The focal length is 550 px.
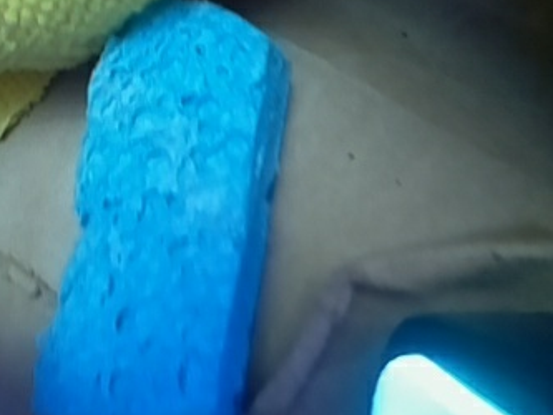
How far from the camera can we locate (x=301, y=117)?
10.2 centimetres

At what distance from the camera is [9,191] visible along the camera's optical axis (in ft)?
0.32

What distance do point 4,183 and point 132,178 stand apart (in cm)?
3.5

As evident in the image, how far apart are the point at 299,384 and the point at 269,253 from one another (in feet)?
0.08

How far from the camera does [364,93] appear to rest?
0.10 m

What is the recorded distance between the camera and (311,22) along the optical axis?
10.1 centimetres

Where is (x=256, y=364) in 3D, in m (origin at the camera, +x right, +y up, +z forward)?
(-0.003, -0.027, 0.098)

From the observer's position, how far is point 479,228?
102 mm

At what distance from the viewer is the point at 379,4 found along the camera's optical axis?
10.2cm

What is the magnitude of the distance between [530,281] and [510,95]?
0.03m

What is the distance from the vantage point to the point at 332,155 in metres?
0.10

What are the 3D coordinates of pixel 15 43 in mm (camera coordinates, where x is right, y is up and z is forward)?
(-37, 24, 74)

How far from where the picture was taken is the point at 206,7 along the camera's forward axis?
8.2 centimetres

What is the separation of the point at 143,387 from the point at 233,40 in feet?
0.17

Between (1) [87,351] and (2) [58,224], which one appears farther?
(2) [58,224]

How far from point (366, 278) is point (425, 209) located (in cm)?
1.7

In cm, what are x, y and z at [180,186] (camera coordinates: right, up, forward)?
(-1.4, 0.3, 8.0)

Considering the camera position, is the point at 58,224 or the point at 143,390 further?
the point at 58,224

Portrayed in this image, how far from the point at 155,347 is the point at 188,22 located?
0.05 metres

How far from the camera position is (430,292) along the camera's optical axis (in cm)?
9.9
